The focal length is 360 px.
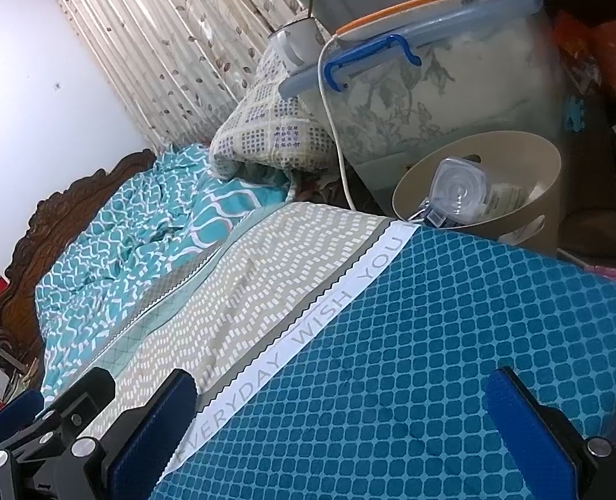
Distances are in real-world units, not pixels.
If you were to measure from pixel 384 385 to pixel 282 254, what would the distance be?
0.968ft

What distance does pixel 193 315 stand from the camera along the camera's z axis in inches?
20.31

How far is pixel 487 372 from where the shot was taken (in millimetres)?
186

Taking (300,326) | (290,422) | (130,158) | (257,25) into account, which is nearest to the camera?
(290,422)

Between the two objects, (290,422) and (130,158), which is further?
(130,158)

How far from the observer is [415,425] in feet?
0.618

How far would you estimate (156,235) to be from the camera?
1.242 meters

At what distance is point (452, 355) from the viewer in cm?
21.2

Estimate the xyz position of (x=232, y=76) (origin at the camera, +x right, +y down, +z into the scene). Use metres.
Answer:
(-0.379, -0.843, 1.558)

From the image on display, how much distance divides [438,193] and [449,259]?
8.6 cm

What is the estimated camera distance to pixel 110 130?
2183 mm

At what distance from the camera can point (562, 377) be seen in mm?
152

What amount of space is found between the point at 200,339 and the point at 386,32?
1.578 ft

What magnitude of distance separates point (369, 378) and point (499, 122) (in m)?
0.405

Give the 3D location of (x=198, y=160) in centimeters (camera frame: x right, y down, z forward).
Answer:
(-62.3, -51.3, 191.4)

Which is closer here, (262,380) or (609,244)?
(262,380)

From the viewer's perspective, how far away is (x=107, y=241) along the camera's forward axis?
70.08 inches

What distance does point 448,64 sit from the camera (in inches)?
16.00

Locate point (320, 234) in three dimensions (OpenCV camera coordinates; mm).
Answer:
(17, -21, 470)

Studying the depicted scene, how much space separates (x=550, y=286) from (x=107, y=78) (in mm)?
2817

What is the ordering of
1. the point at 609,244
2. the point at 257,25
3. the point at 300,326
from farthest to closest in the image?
the point at 257,25, the point at 609,244, the point at 300,326

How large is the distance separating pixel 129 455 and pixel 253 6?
1.527 m

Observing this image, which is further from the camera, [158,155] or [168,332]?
[158,155]
